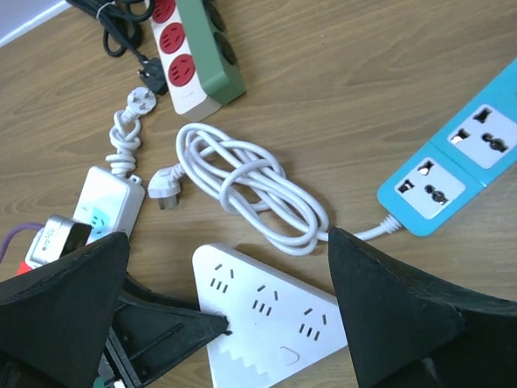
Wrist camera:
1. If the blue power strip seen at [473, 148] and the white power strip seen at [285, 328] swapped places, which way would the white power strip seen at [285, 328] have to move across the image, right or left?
right
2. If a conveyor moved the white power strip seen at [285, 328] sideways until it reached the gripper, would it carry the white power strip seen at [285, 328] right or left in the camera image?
left
